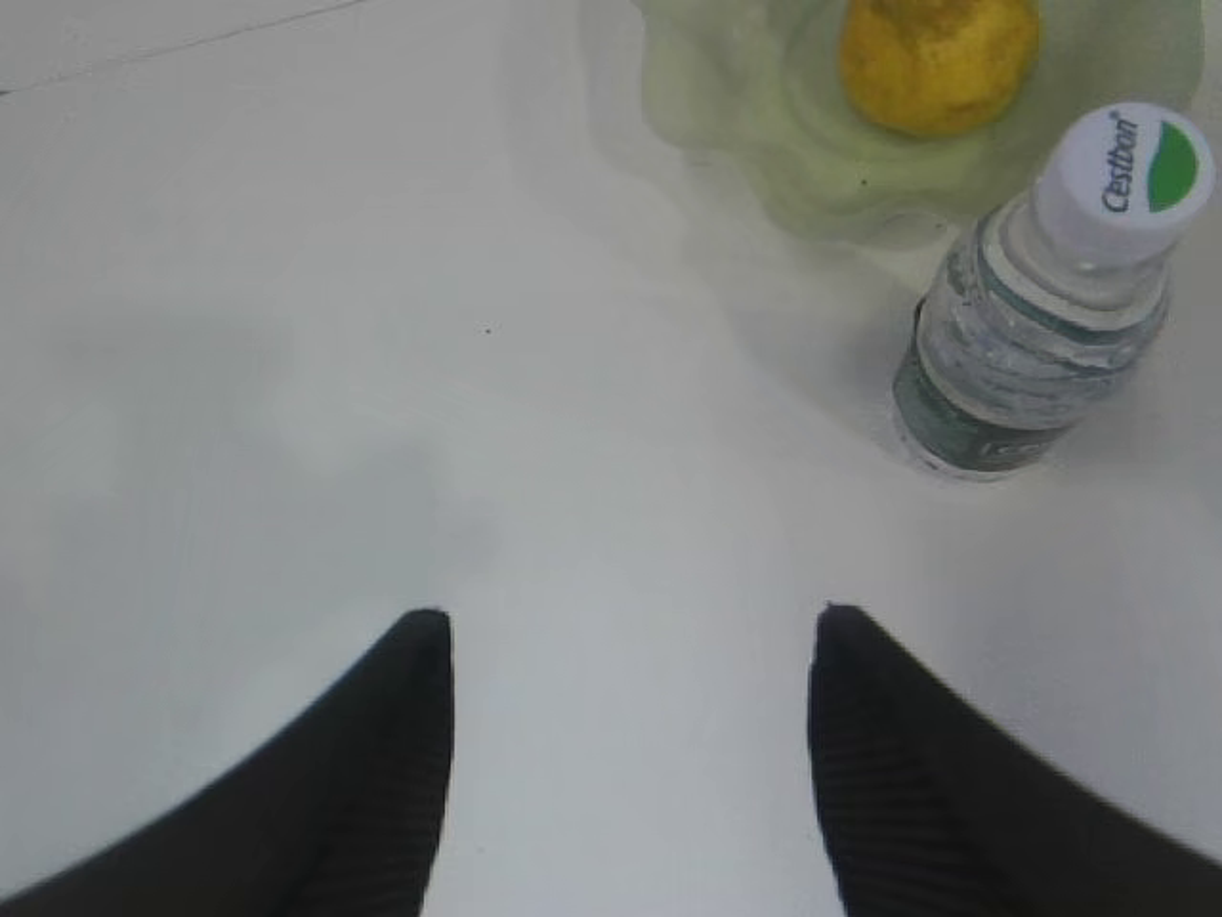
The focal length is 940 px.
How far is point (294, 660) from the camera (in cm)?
38.5
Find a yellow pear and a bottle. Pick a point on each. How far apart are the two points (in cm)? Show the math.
Yellow pear: pixel (930, 67), depth ≈ 35.0 cm
Bottle: pixel (1041, 314), depth ≈ 23.7 cm
Offset in the image plane ≈ 10.5 cm
Depth offset = 35.0 − 23.7 = 11.3 cm
Straight-line distance = √(offset in the image plane² + depth offset²) = √(10.5² + 11.3²) = 15.4 cm
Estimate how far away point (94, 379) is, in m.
0.44
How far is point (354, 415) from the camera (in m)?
0.41
